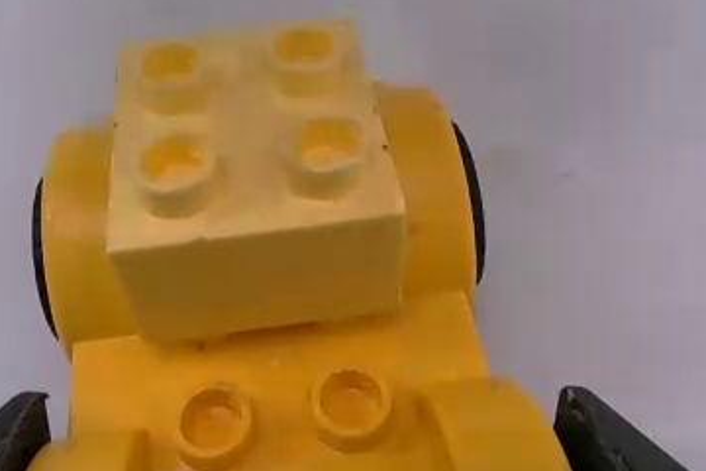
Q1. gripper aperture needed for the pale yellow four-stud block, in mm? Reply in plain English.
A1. Approximately 32 mm.

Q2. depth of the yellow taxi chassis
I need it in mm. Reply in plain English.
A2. Its depth is about 93 mm.

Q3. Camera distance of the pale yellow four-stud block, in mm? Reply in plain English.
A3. Roughly 85 mm from the viewpoint.

